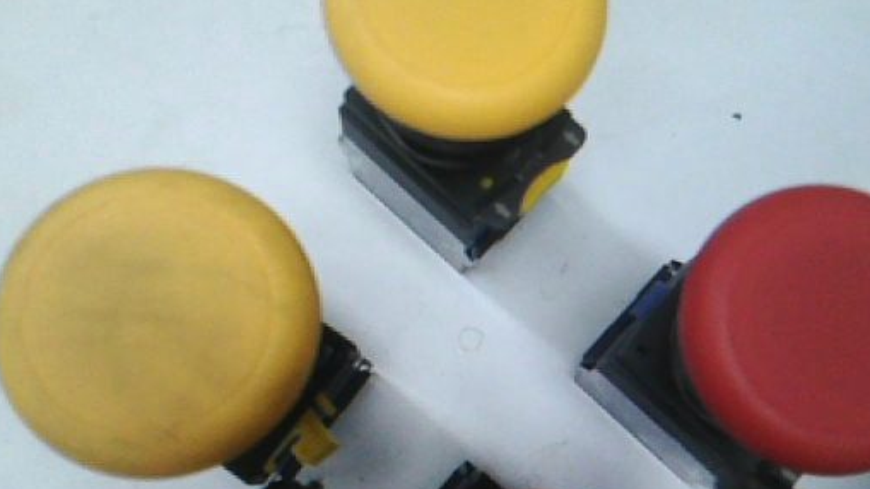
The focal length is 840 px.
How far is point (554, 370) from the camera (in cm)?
18.1
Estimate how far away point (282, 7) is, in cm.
18.7
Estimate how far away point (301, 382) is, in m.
0.105
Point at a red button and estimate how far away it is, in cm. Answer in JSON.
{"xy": [824, 312], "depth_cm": 10.9}
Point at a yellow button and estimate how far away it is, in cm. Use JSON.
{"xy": [159, 306], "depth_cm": 10.1}
